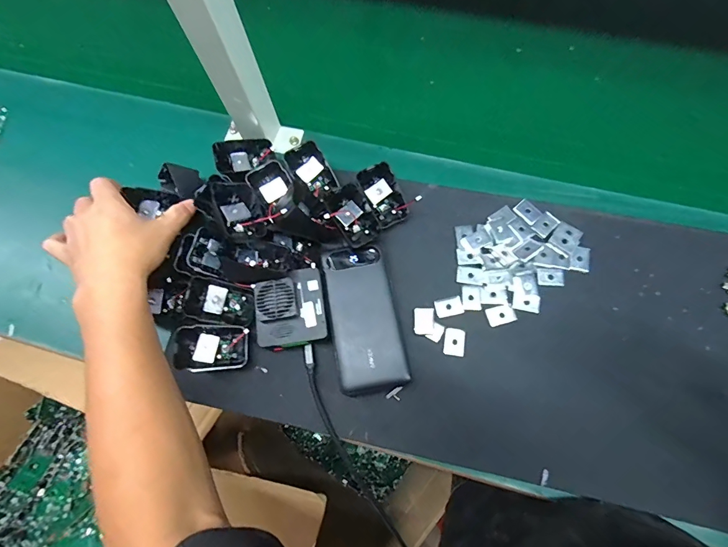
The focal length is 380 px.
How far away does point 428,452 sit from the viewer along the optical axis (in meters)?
0.377

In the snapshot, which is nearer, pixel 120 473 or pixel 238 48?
pixel 120 473

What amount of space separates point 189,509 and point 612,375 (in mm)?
410

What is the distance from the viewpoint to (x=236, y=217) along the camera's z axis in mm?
398

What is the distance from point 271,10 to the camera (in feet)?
1.913

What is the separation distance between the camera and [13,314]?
45.5 cm

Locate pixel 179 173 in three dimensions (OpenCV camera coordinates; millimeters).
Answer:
(-217, -118, 447)

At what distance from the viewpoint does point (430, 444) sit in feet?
1.243

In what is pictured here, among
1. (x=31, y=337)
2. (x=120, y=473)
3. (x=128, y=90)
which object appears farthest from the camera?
(x=128, y=90)

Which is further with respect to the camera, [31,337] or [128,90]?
[128,90]

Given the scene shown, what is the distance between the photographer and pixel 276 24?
597mm

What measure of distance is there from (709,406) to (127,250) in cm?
57.5

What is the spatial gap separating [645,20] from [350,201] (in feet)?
2.788

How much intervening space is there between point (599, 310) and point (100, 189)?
0.525m

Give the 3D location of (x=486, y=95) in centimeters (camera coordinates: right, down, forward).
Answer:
(18.7, -27.3, 58.3)

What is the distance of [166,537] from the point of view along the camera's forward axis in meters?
0.246

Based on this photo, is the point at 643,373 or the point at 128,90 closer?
the point at 643,373

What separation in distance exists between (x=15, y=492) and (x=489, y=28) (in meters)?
1.008

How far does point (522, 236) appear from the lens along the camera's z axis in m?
0.435

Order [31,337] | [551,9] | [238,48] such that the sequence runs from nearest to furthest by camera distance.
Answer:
[238,48] → [31,337] → [551,9]

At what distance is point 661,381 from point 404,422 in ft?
0.892

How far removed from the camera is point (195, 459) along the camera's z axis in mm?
289

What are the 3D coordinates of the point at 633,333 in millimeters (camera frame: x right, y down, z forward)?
(284, 63, 402)
